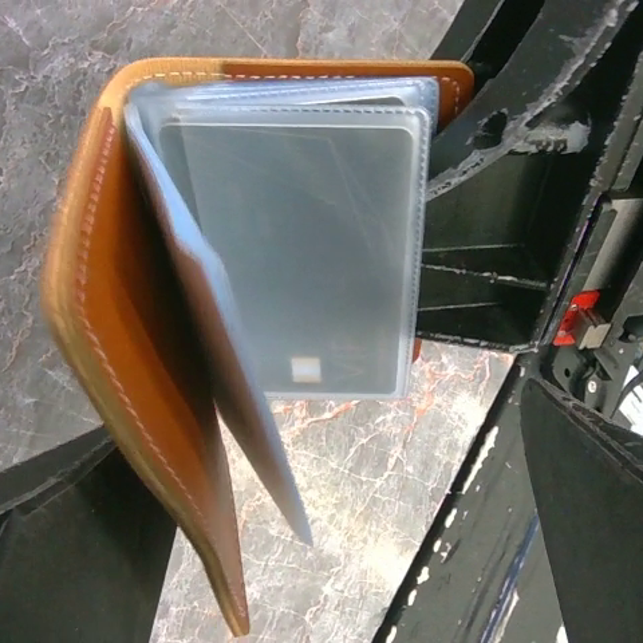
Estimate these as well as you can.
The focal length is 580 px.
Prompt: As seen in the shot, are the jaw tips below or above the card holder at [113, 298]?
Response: below

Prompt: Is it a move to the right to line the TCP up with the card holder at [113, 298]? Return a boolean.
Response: false

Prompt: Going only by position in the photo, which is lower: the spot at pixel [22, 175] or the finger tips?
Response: the finger tips

